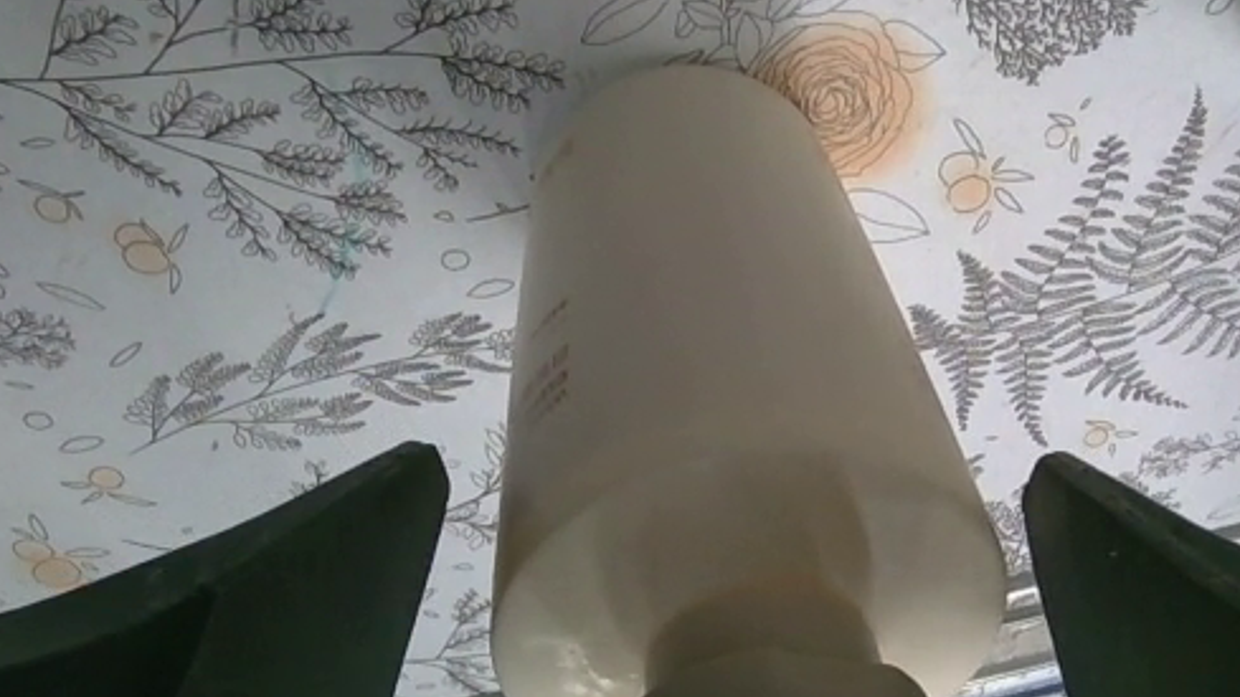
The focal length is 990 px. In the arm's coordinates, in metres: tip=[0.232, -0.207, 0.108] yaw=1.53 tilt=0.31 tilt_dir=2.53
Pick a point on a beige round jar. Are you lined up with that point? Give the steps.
Beige round jar: at (741, 558)
Going straight down, the gripper lands at: (723, 465)
Offset right in the image ≈ -0.003 m
Offset up in the image ≈ 0.014 m, ignoring height (the point only appears below the landing spot because of the viewpoint)
Image right, in the arm's axes = (cos(yaw), sin(yaw)) = (cos(1.53), sin(1.53)) = (0.041, 0.999)
Image up, in the arm's axes = (-sin(yaw), cos(yaw)) = (-0.999, 0.041)
Move = offset right · image right + offset up · image up = -0.003 · (0.041, 0.999) + 0.014 · (-0.999, 0.041) = (-0.014, -0.002) m
New position = tip + move = (0.232, -0.207) + (-0.014, -0.002) = (0.218, -0.209) m
Distance to move = √((-0.014)² + (-0.002)²) = 0.014 m
Lined up (within 0.02 m)? 0.014 < 0.02, so yes
